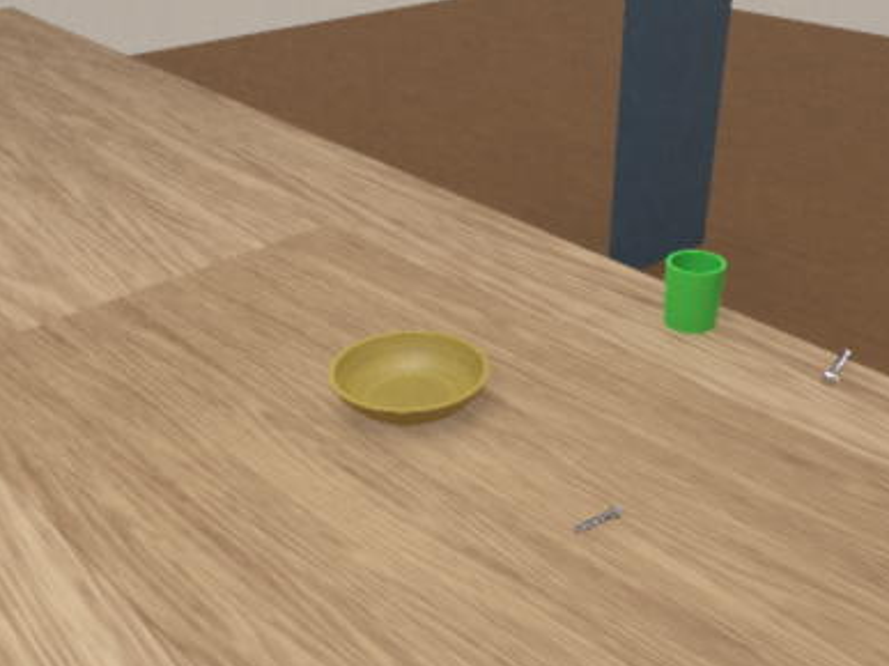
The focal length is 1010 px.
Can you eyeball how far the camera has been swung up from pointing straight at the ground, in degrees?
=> 62
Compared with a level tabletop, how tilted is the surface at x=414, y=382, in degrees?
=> 2
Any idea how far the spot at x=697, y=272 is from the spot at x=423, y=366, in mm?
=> 182
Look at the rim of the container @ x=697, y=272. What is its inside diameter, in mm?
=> 29
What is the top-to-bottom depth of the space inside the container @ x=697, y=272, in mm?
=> 37
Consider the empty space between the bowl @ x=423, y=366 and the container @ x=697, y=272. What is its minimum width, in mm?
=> 130
